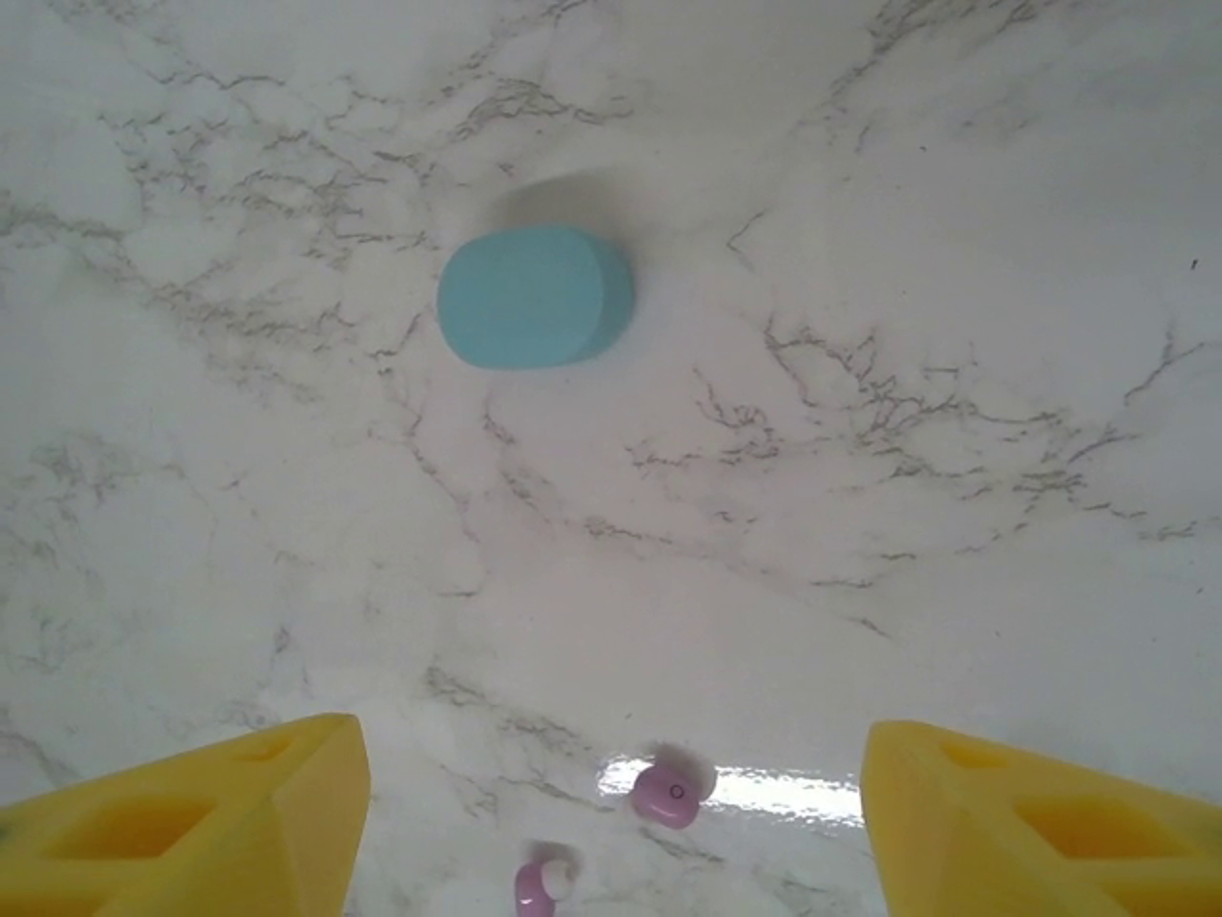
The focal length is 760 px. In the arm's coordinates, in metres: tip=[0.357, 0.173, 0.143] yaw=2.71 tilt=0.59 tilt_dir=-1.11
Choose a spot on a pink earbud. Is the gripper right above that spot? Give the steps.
Pink earbud: pixel (545, 883)
Going straight down, the gripper lands at: (837, 553)
Gap right in the picture ≈ -0.094 m
Gap up in the picture ≈ -0.126 m
Picture right, in the arm's axes = (cos(yaw), sin(yaw)) = (cos(2.71), sin(2.71)) = (-0.908, 0.418)
Picture up, in the arm's axes = (-sin(yaw), cos(yaw)) = (-0.418, -0.908)
Move = gap right · picture right + gap up · picture up = -0.094 · (-0.908, 0.418) + (-0.126) · (-0.418, -0.908) = (0.138, 0.075) m
Goal = tip + move = (0.357, 0.173) + (0.138, 0.075) = (0.495, 0.248) m
Length of the move = √(0.138² + 0.075²) = 0.157 m
Lined up (within 0.02 m)? 0.157 ≥ 0.02, so no
